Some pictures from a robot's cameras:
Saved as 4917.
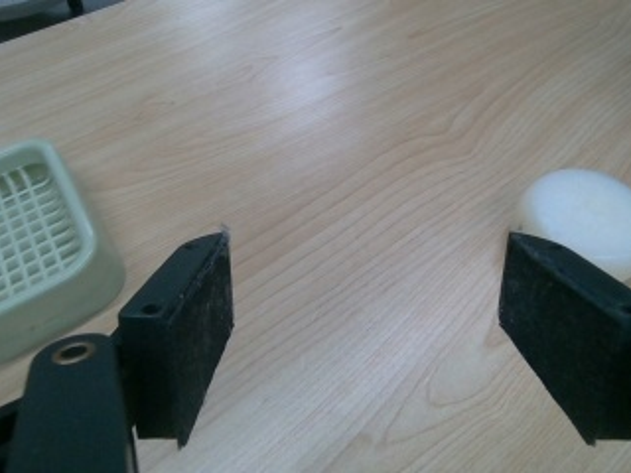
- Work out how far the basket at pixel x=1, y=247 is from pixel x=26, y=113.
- 15.1 cm
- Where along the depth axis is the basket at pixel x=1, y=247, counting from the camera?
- 24.0 cm
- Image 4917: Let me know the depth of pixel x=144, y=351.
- 6.9 cm
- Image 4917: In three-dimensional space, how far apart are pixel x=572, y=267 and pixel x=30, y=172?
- 30.3 cm
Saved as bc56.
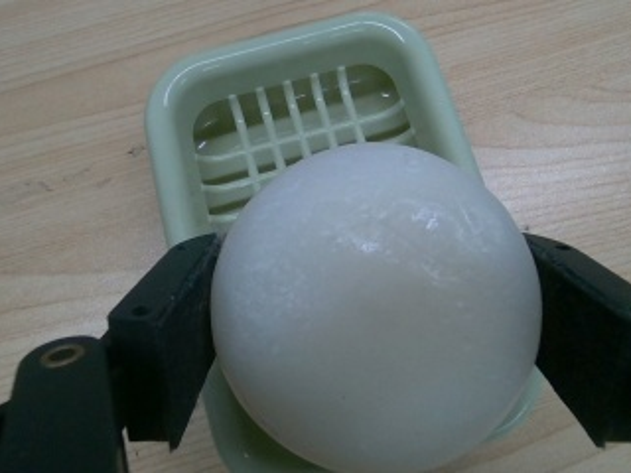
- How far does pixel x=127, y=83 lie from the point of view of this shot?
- 15.6 cm
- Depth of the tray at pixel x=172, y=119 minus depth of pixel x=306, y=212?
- 4.6 cm
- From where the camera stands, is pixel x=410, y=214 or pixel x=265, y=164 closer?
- pixel x=410, y=214
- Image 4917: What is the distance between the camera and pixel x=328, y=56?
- 36.6 cm
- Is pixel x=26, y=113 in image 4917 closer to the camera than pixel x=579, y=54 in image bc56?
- nope
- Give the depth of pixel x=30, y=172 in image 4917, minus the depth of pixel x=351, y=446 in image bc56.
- 19.9 cm
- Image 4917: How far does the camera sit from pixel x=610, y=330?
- 6.9 cm
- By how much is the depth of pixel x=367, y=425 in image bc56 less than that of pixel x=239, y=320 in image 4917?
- 15.4 cm
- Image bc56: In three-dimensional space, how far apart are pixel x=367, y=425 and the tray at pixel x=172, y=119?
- 9.5 cm
